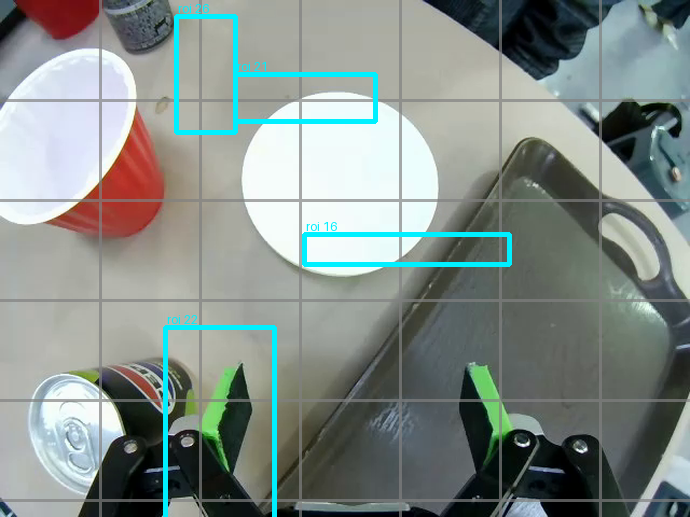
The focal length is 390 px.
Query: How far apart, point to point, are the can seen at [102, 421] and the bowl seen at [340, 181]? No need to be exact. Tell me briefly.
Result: Estimated: 17 cm.
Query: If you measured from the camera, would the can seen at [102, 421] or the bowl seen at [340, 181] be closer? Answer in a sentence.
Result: The can is in front.
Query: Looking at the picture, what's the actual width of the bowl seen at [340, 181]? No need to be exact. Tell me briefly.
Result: 11 cm
